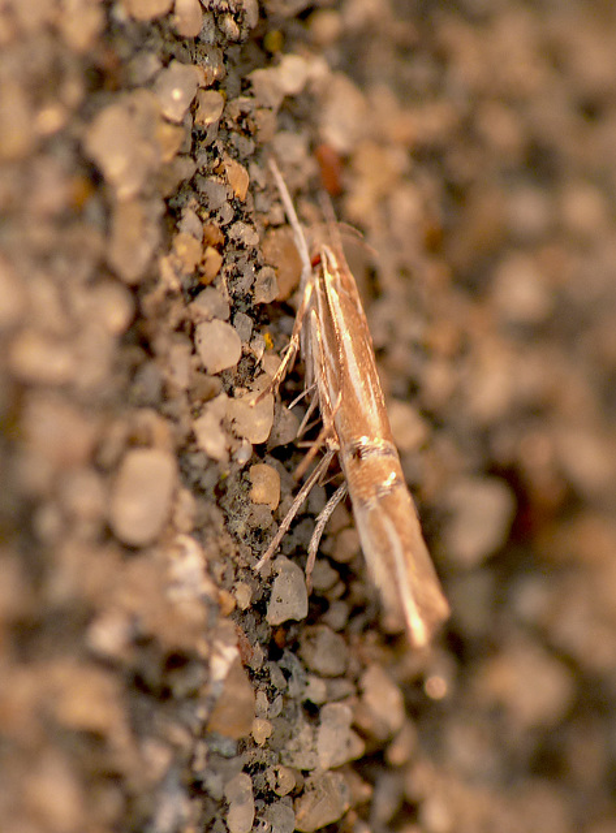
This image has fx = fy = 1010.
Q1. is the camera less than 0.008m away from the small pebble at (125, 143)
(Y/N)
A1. N

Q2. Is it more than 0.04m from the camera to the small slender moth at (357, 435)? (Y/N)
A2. N

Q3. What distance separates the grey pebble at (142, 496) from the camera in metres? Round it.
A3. The photo places the grey pebble at (142, 496) at a depth of 0.02m.

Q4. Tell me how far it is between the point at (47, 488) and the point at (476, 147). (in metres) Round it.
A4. The estimated distance from the point at (476, 147) to the point at (47, 488) is 0.02m.

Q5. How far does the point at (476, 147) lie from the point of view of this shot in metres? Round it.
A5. Along the camera's viewing axis, the point at (476, 147) is 0.03m out.

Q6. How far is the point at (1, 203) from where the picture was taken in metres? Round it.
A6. In this image, the depth of the point at (1, 203) is roughly 0.02m.

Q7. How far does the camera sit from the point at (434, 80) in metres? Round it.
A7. The depth at the point at (434, 80) is 0.03m.

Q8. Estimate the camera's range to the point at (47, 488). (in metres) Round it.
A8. Looking through the camera, the point at (47, 488) is about 0.02m away.

